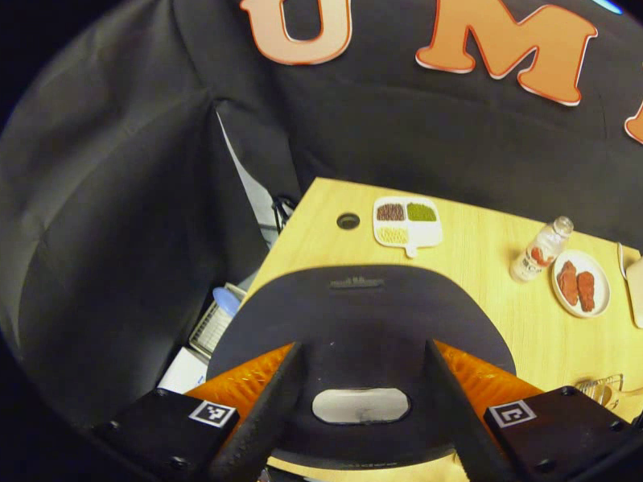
Comparing how far pixel (249, 382) and pixel (470, 393) are from the camera, the farther is pixel (249, 382).
Along the camera's viewing axis, pixel (474, 110) is 0.418 m out.
The straight-line distance between pixel (474, 110) and pixel (244, 416) is 0.635 m.
Pixel (368, 150) is at a depth of 0.672 m.
